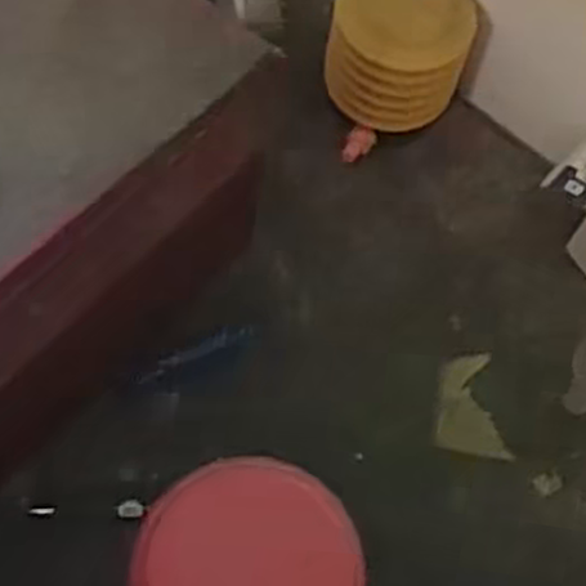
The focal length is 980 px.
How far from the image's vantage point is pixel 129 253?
19.77 inches

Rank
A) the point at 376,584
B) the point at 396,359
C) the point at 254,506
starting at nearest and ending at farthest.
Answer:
1. the point at 254,506
2. the point at 376,584
3. the point at 396,359

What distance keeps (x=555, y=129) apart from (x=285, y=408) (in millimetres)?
305

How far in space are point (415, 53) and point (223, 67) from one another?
0.728 ft

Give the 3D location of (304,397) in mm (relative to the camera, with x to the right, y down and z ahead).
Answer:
(8, 71, 659)

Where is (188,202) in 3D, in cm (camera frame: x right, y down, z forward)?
(-5.5, -4.7, 52.2)

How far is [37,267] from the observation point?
440 mm

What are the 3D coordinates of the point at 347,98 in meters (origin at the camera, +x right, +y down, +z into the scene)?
(0.038, -0.137, 0.711)

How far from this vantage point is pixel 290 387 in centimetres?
66.0

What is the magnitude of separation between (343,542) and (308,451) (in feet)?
0.664

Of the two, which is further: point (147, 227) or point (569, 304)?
point (569, 304)

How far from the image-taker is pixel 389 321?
68.4cm

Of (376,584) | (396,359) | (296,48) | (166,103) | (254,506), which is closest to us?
(254,506)

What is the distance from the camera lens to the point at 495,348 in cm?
67.4

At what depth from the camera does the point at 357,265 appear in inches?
27.65

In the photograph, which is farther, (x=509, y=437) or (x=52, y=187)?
(x=509, y=437)

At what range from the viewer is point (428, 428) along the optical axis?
2.148 ft

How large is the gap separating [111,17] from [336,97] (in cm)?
25.9

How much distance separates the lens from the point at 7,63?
476 mm

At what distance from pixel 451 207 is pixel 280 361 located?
179 mm

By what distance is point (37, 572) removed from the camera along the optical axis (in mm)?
602

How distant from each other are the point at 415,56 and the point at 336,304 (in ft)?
0.567

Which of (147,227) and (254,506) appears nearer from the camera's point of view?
(254,506)
